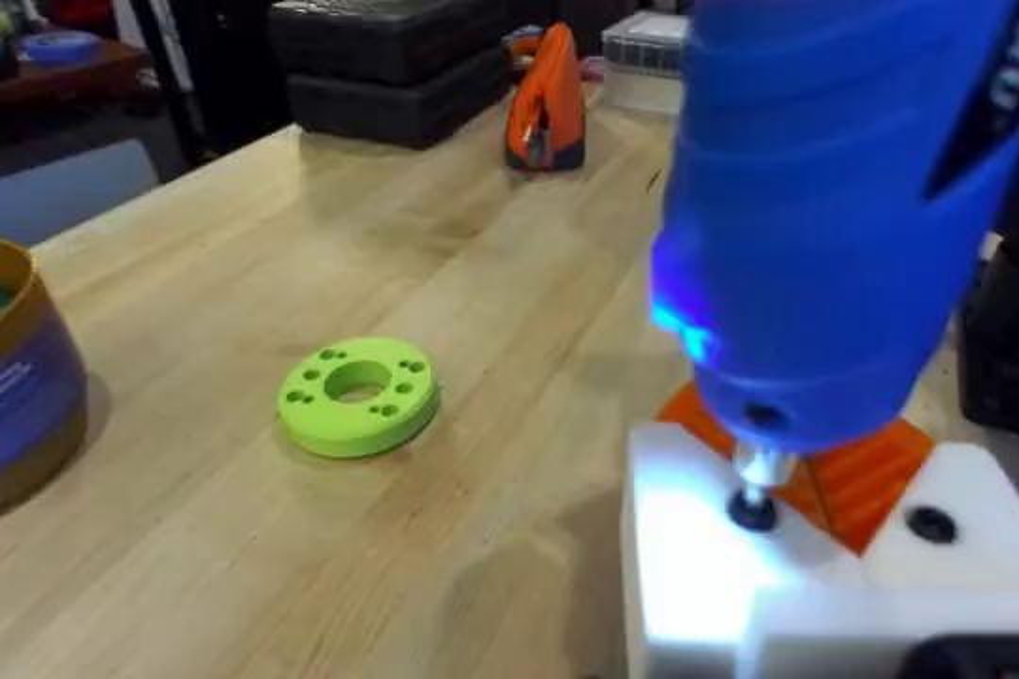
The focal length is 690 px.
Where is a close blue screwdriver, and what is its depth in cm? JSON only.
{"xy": [829, 208], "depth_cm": 7.9}
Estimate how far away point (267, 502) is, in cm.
35.5
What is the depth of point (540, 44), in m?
0.720
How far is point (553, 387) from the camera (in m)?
0.433
